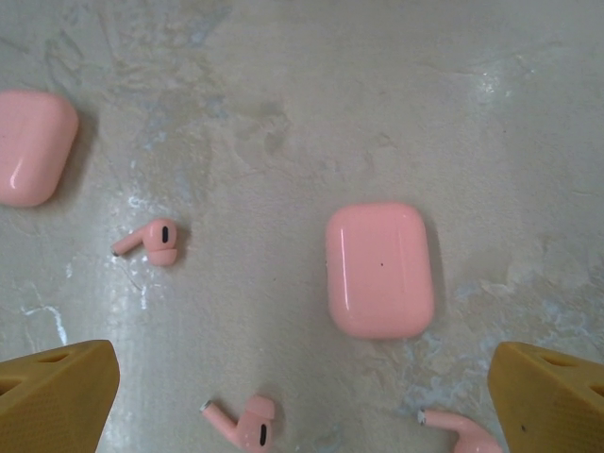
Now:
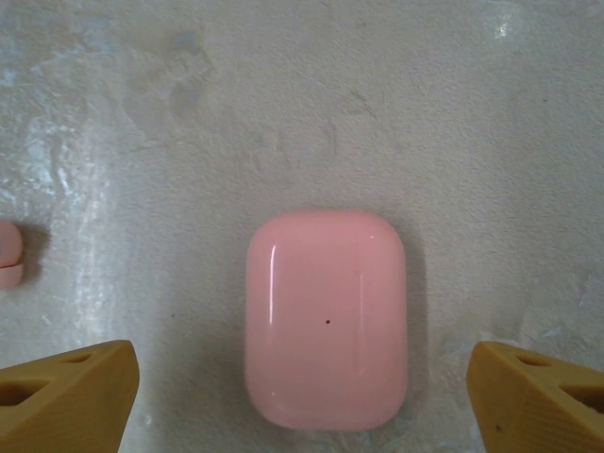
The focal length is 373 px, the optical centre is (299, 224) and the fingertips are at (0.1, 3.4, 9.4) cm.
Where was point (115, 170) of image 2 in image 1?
[231, 188]
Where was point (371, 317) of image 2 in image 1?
[409, 264]
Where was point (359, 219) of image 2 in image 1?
[395, 206]
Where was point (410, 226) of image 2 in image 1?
[425, 214]
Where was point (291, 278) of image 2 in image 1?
[355, 243]
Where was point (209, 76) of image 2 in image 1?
[289, 128]
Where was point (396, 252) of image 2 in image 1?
[420, 226]
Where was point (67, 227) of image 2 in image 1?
[202, 226]
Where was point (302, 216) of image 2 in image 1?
[358, 207]
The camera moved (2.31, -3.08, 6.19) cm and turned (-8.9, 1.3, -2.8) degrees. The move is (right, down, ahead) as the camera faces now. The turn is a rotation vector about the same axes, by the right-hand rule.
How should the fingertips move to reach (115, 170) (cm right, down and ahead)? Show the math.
In image 1: (231, 188)
Lens distortion: small
Corrected for the turn = (231, 188) rotated by (8.9, -1.3, 2.8) degrees = (223, 124)
Shift in x = 223 - 115 = 108 px
Pixels from centre = 223 - 299 = -76 px
Depth = (focal length * move right - pixels from centre * move ahead) / shift = (373 * 2.31 - (-76) * 6.19) / 108 = (861.63 - (-470.44)) / 108 = 1332.07 / 108 = 12.3 cm
Right of the camera = (x - centre x) * depth / focal length = (115 - 299) * 12.3 / 373 = -6.1 cm
Down from the camera = (y - centre y) * depth / focal length = (170 - 224) * 12.3 / 373 = -1.8 cm
From the fingertips = (right, down, depth) - fingertips = (-6.1, -1.8, 12.3) - (0.1, 3.4, 9.4) = (-6.2, -5.2, 2.9) cm
Would closing now pinch that exact spot? no
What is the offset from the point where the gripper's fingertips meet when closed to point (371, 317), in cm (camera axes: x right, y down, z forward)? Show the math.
In image 1: (409, 264)
Lens distortion: small
Corrected for the turn = (409, 264) rotated by (8.9, -1.3, 2.8) degrees = (399, 211)
Shift in y = 211 - 317 = -106 px
Pixels from centre = 211 - 224 = -13 px
Depth = (focal length * move down - pixels from centre * move ahead) / shift = (373 * (-3.08) - (-13) * 6.19) / (-106) = (-1148.84 - (-80.47)) / (-106) = -1068.37 / (-106) = 10.1 cm
Right of the camera = (x - centre x) * depth / focal length = (371 - 299) * 10.1 / 373 = 1.9 cm
Down from the camera = (y - centre y) * depth / focal length = (317 - 224) * 10.1 / 373 = 2.5 cm
From the fingertips = (right, down, depth) - fingertips = (1.9, 2.5, 10.1) - (0.1, 3.4, 9.4) = (1.8, -0.9, 0.7) cm
Would closing now pinch that exact spot? maybe
